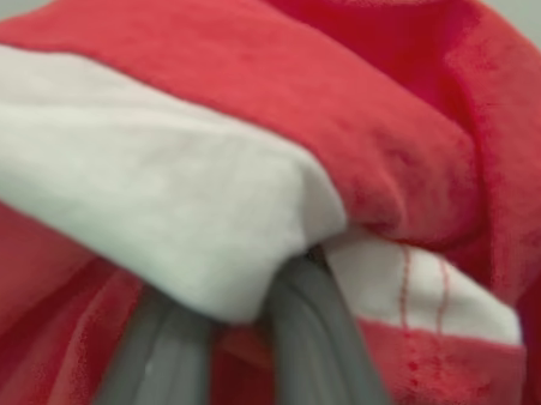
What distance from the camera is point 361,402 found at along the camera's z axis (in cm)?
6.5

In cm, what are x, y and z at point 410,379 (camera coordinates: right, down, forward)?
(2.0, 2.6, 9.0)

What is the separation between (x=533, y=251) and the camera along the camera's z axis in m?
0.103

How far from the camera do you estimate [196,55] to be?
0.277ft

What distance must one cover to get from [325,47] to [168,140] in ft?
0.114

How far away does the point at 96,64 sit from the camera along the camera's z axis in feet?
0.273

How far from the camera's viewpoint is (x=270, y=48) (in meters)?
0.089

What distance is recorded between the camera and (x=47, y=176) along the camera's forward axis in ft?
0.240

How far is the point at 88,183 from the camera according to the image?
0.073 metres

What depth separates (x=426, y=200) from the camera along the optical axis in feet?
0.311

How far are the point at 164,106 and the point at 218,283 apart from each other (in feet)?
0.082

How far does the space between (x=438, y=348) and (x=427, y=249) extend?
18 mm

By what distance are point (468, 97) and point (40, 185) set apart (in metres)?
0.074

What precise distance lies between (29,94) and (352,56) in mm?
52

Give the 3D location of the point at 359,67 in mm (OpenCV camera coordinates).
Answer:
(15, -22, 95)

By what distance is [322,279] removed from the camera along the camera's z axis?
79mm

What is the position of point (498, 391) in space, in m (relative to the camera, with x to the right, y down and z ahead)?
(0.034, 0.028, 0.094)
